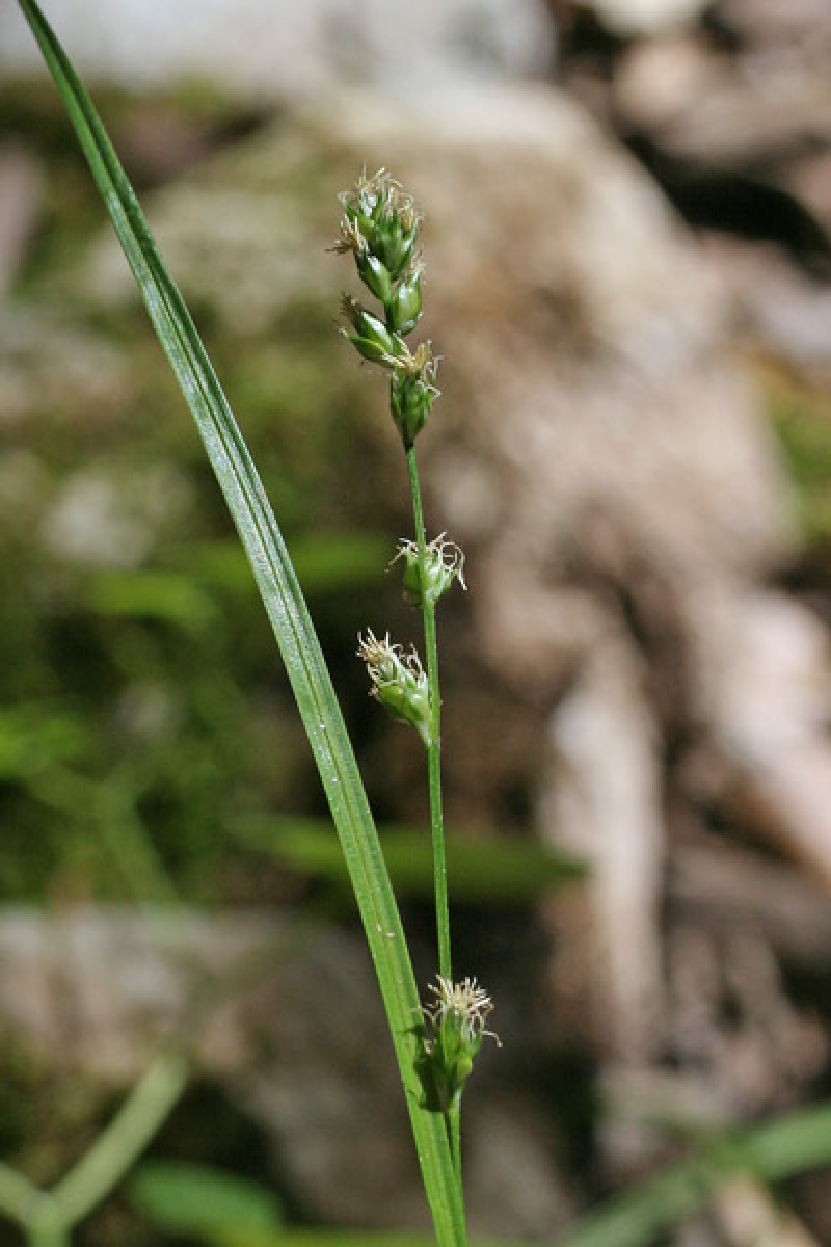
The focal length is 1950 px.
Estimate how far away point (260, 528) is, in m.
0.16
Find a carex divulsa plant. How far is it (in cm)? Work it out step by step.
Pixel: (426, 585)
Edges: (377, 177), (460, 1166)
Size in the image = √((460 − 377)² + (1166 − 177)²) = 992 px
Real size ≈ 7.8 cm
Distance = focal length × real size ÷ size in the image = 1950 × 7.8 ÷ 992 = 15.3 cm
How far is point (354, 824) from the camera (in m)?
0.16
